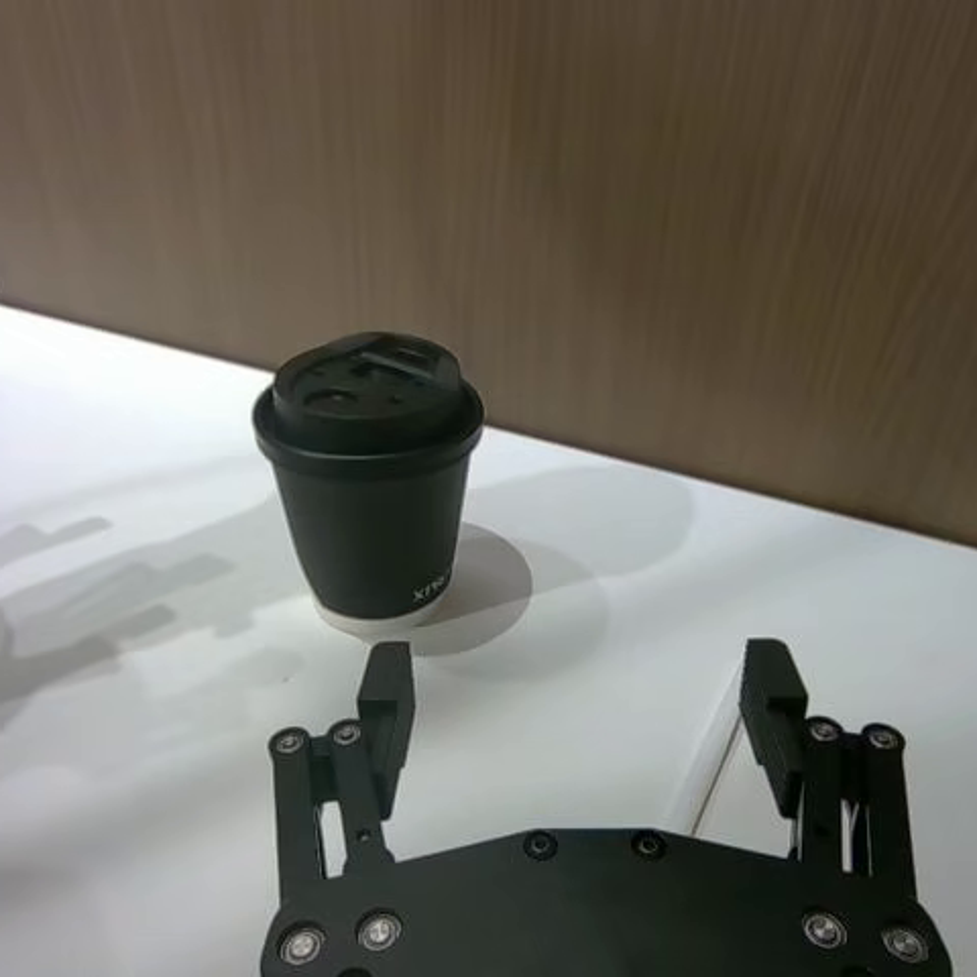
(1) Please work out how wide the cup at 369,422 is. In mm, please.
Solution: About 76mm.
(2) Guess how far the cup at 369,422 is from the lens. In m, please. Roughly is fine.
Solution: The depth is 0.28m.
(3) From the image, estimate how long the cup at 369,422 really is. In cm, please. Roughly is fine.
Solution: Approximately 12cm.
